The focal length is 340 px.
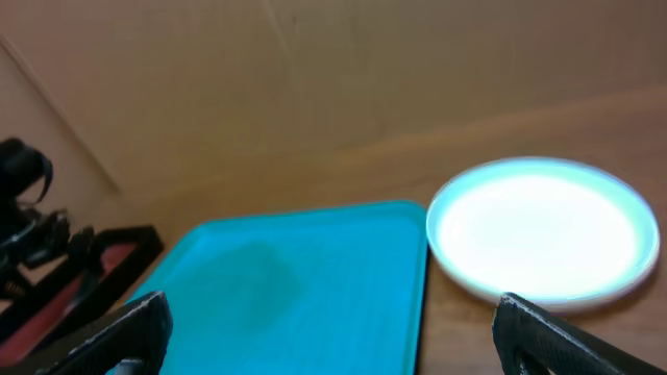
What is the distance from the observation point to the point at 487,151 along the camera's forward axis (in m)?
0.483

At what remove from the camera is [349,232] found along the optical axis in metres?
0.443

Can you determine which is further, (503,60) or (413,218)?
(503,60)

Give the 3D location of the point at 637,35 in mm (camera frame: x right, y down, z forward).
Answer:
(405, -198, 443)

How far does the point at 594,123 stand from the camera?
0.446 m

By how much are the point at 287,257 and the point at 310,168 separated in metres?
0.243

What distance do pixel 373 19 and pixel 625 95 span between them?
1.239 feet

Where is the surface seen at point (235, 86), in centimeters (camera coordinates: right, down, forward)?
(-19.2, -20.0, 67.9)

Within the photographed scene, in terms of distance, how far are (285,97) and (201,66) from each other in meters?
0.183

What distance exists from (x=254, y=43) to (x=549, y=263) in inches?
22.19

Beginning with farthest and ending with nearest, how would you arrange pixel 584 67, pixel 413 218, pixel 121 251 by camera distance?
pixel 121 251 → pixel 584 67 → pixel 413 218

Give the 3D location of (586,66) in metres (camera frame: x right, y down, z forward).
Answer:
(0.366, -0.172, 0.479)

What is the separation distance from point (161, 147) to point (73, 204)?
0.348 m

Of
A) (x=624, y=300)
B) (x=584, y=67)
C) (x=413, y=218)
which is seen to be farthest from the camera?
(x=584, y=67)

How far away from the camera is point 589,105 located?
0.484m

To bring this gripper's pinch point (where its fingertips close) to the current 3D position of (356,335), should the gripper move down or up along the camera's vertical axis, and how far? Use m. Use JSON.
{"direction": "down", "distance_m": 0.104}

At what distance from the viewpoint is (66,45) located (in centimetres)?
74.8

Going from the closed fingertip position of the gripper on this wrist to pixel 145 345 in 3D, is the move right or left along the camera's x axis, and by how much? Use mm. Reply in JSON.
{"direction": "left", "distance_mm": 46}

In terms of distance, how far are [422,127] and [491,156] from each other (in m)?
0.163

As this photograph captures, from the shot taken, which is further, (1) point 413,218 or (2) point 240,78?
(2) point 240,78

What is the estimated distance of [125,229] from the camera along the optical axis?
2.050 ft

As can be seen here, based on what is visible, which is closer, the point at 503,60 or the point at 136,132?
the point at 503,60

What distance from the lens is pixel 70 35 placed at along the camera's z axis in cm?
73.0

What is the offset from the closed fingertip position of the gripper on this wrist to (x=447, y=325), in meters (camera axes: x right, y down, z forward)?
(0.101, 0.086, 0.196)

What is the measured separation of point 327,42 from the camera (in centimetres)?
57.2

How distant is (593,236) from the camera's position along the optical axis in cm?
29.9

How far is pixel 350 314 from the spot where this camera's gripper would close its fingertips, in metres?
0.259
